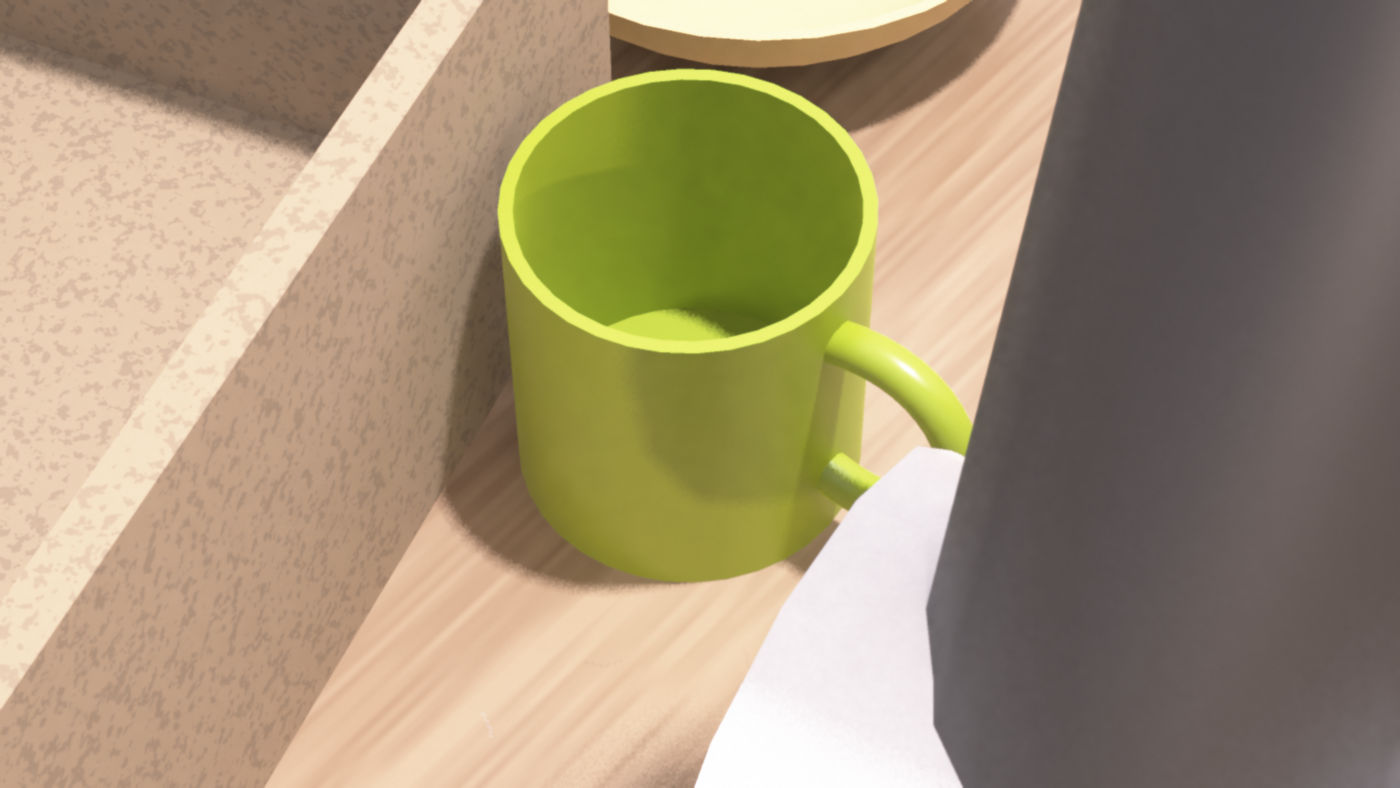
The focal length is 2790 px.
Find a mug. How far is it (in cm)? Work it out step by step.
Pixel: (698, 258)
Endpoints: (601, 86), (789, 556)
Size in pixels = √((789 - 601)² + (556 - 86)²) = 506 px
Real size ≈ 11.2 cm
Distance from the camera = focal length × real size / size in pixels = 2790 × 11.2 / 506 = 61.8 cm
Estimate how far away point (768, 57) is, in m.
0.679
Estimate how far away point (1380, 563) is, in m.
0.336
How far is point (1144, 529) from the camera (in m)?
0.342
